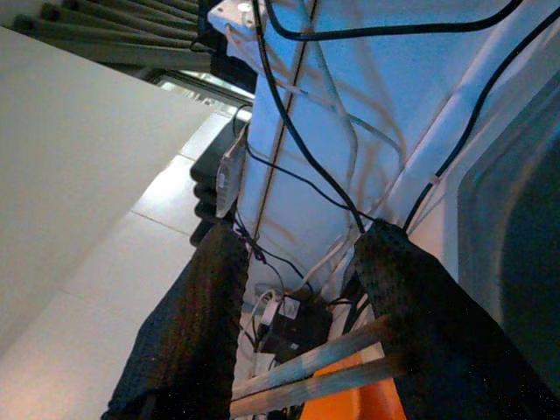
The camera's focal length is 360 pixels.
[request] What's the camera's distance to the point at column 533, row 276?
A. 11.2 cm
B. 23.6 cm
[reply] B
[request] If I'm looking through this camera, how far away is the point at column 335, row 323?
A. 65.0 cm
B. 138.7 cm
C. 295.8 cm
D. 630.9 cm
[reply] A
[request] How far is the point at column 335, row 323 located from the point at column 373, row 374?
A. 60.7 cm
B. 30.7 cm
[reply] A
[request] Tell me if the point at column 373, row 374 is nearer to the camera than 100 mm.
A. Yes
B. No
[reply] A
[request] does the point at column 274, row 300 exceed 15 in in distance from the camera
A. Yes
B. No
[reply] A
